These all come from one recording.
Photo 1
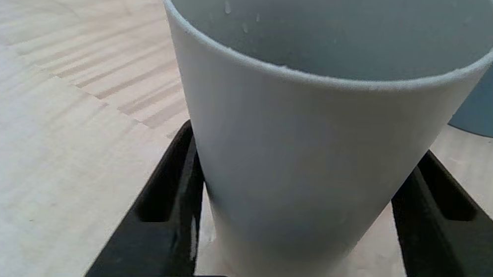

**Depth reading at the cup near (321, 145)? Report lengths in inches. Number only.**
2.6

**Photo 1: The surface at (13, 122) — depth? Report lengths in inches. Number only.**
8.5

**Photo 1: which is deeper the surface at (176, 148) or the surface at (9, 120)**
surface at (9, 120)

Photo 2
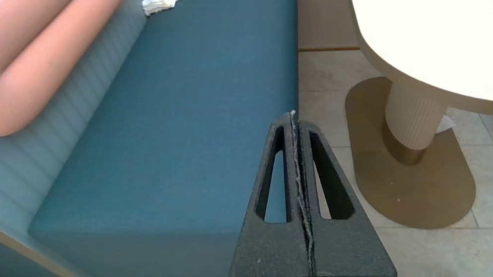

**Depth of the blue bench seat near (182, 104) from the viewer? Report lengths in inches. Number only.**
30.6

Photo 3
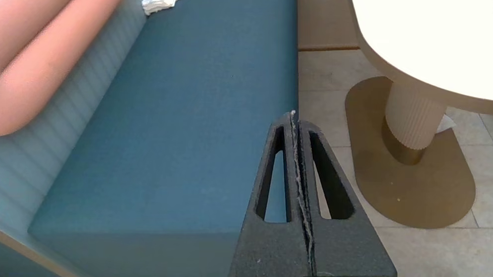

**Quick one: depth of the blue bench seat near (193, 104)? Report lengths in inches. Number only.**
30.4

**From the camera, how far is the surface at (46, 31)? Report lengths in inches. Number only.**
25.0

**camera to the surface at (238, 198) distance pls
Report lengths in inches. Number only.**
23.1

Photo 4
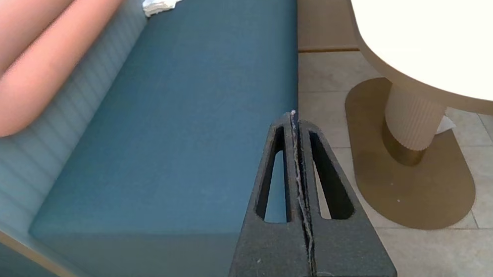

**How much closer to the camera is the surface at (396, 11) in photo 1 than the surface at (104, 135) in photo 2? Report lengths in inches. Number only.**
25.2

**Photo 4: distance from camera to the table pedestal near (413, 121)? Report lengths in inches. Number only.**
38.6

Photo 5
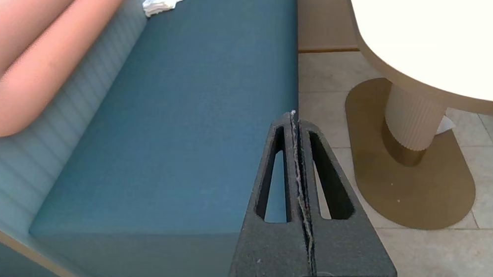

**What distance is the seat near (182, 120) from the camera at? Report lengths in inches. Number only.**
29.2

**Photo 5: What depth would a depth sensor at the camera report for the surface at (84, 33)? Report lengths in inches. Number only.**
28.1

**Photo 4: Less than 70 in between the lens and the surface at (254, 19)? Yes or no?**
Yes

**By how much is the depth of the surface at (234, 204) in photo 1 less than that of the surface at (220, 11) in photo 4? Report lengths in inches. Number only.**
38.8

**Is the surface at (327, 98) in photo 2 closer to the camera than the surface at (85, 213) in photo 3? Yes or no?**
No

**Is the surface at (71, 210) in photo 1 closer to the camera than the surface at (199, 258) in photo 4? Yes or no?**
Yes

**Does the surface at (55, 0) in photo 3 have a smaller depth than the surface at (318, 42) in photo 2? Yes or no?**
Yes

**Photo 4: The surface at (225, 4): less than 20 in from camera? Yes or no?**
No

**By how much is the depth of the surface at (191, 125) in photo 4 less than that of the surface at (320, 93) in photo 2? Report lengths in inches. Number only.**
27.8

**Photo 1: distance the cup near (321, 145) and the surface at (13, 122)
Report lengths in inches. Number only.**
8.8

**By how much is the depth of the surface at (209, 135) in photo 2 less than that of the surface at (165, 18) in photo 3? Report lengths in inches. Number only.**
15.6

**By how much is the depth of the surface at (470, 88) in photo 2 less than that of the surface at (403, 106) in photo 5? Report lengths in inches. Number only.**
26.4

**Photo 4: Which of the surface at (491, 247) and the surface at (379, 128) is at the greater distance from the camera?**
surface at (379, 128)

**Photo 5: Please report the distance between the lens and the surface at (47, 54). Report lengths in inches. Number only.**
24.3

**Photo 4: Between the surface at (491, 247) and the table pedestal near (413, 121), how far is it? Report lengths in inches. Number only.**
16.9

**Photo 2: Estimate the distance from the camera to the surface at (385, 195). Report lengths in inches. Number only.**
41.3

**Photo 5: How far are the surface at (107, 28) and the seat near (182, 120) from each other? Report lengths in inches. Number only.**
15.5

